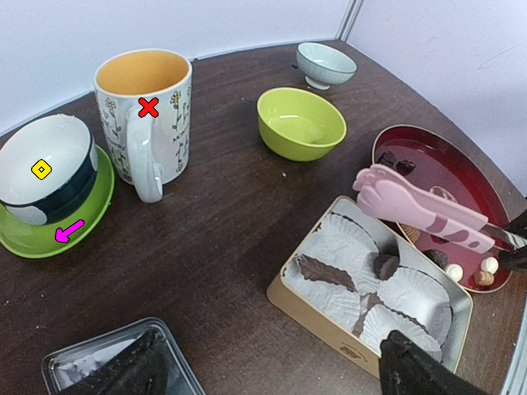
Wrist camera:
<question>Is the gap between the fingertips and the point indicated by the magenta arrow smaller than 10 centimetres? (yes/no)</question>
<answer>No.</answer>
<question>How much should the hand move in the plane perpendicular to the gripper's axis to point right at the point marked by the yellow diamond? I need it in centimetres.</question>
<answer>left by 24.5, up by 3.0</answer>
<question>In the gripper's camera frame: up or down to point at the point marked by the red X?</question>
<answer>up</answer>
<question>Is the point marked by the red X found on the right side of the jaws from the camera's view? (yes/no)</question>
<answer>No.</answer>
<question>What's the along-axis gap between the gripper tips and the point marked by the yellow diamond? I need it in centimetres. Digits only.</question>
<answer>15.3</answer>
